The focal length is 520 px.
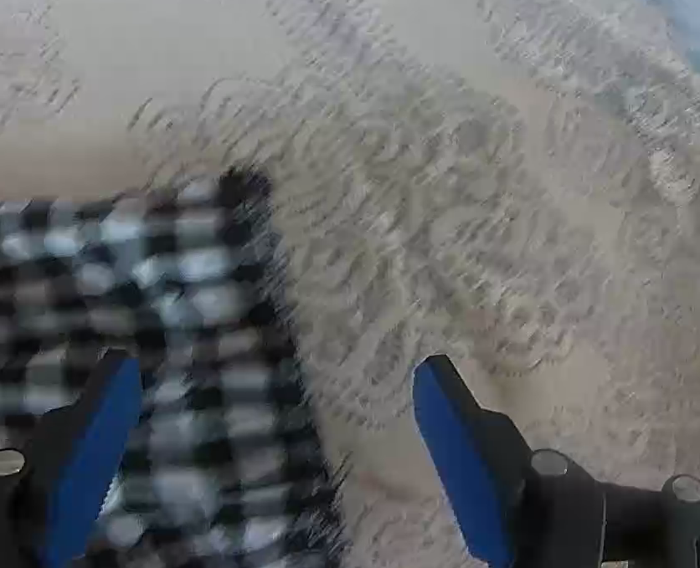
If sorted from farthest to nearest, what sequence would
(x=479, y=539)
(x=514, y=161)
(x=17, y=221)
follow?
(x=514, y=161) > (x=17, y=221) > (x=479, y=539)

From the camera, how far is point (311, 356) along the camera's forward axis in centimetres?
16.8

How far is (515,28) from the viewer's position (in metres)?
0.214

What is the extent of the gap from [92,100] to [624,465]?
25.6cm

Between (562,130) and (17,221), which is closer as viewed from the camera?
(17,221)

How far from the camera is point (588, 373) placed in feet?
0.590

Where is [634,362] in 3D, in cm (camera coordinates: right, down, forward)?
(11.5, 3.4, 18.3)

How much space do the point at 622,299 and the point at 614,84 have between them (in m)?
0.106

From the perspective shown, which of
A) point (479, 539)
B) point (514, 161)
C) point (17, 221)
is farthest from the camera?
point (514, 161)

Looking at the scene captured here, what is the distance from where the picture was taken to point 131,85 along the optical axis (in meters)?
0.181

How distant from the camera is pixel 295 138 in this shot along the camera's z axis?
0.606 feet

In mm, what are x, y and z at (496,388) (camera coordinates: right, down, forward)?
(52, 37, 174)

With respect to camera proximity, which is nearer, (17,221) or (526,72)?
(17,221)

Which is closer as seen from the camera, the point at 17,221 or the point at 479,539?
the point at 479,539

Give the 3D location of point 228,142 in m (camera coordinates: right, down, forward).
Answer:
(-0.044, -0.052, 0.181)

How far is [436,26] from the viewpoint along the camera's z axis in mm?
207

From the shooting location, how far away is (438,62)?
0.663 ft

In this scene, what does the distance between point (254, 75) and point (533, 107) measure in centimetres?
11.9

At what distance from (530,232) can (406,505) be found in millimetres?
108

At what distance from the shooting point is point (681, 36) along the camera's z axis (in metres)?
0.236

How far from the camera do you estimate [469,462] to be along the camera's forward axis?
88 millimetres

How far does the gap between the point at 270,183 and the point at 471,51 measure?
0.109 m

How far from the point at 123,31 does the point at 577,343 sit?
8.84 inches
